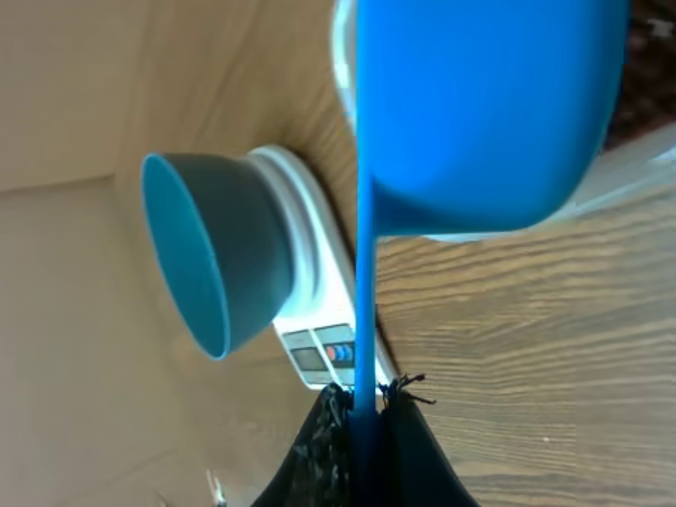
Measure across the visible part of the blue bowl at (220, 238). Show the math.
Physical size: about 13.7 cm
Edge pixels: (188, 155), (253, 335)
Apparent size = sqrt((253 - 188)^2 + (335 - 155)^2) = 191 px
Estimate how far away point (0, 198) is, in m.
0.995
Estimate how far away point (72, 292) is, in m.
1.022
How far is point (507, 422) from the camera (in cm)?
29.1
